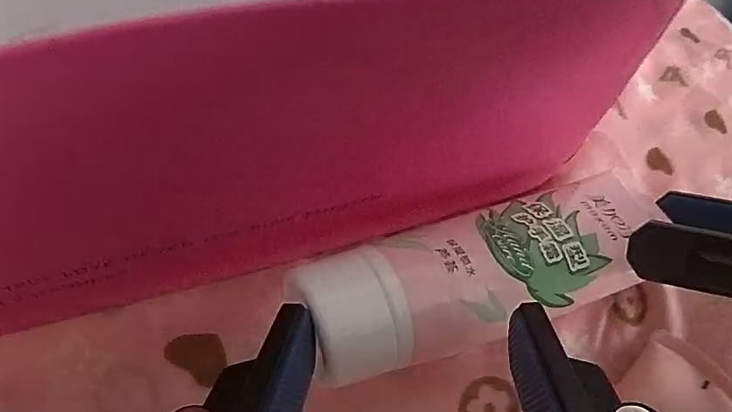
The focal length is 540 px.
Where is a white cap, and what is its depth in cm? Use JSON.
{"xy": [356, 299], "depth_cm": 12.0}
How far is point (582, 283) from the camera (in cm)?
14.4
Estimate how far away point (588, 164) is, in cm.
23.6
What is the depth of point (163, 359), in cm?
14.3
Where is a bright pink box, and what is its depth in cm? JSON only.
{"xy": [45, 71], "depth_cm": 7.6}
